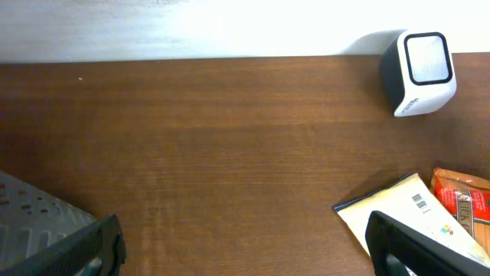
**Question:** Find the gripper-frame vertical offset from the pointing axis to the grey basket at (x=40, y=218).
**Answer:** 8.7 cm down.

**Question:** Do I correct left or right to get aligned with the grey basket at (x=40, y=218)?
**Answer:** Left.

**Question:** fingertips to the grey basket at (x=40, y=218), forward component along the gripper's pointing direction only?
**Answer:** 9.3 cm.

